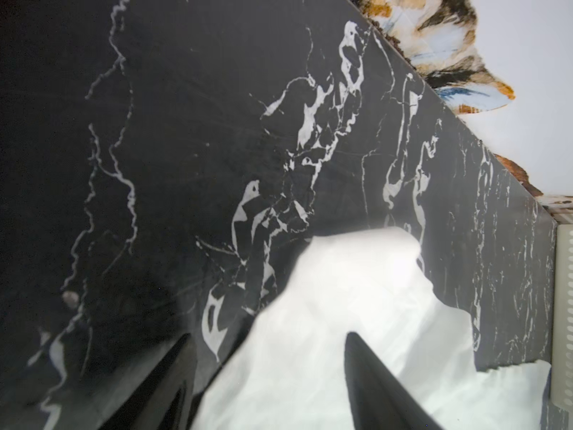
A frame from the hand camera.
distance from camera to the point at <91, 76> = 8.0cm
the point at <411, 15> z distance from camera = 19.0cm
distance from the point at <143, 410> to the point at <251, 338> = 6.4cm
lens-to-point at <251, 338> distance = 11.9cm
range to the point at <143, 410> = 5.9cm
